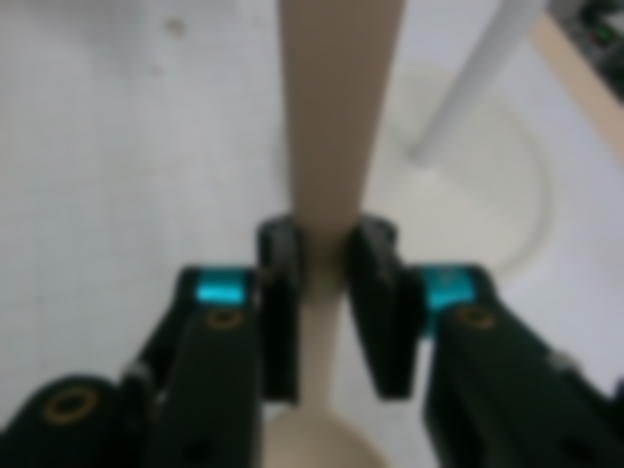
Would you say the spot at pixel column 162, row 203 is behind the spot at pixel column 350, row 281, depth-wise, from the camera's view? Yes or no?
yes
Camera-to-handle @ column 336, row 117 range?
about 73 millimetres
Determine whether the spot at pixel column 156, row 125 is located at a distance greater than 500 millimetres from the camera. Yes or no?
no
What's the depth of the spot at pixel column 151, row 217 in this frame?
about 276 millimetres
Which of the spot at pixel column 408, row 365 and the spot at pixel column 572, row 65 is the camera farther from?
the spot at pixel column 572, row 65
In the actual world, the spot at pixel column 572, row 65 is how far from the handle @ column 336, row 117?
about 481 millimetres
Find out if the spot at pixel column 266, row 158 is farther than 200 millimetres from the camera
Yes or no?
yes
